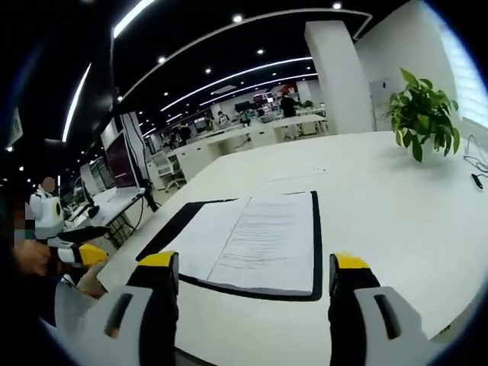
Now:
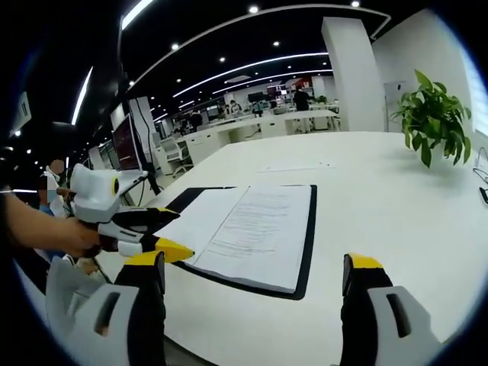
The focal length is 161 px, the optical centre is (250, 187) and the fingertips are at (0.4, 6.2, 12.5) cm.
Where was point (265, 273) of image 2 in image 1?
[281, 280]
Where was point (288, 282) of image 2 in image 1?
[304, 286]
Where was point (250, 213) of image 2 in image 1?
[256, 224]
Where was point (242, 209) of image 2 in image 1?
[247, 220]
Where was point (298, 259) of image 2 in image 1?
[310, 264]
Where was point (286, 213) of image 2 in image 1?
[291, 221]
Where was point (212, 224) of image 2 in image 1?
[219, 238]
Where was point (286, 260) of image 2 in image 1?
[299, 266]
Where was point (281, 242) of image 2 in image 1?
[292, 249]
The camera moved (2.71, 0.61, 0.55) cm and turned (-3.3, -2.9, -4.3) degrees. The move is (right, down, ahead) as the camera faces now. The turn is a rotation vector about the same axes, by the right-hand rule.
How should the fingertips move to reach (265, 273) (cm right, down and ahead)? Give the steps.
Match in image 1: (281, 280)
Lens distortion: too large to triangulate
Depth ≈ 22.1 cm
Right of the camera ≈ 2.3 cm
Down from the camera ≈ 13.3 cm
Offset = (right, down, depth) − fingertips = (2.3, 13.3, 22.1) − (0.4, 6.2, 12.5) = (1.9, 7.1, 9.6) cm
Is that point where the fingertips would close? no
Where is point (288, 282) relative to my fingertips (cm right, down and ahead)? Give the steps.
Match in image 1: (304, 286)
Lens distortion: too large to triangulate
Depth ≈ 19.7 cm
Right of the camera ≈ 5.5 cm
Down from the camera ≈ 13.7 cm
Offset = (right, down, depth) − fingertips = (5.5, 13.7, 19.7) − (0.4, 6.2, 12.5) = (5.1, 7.5, 7.2) cm
Is that point where the fingertips would close? no
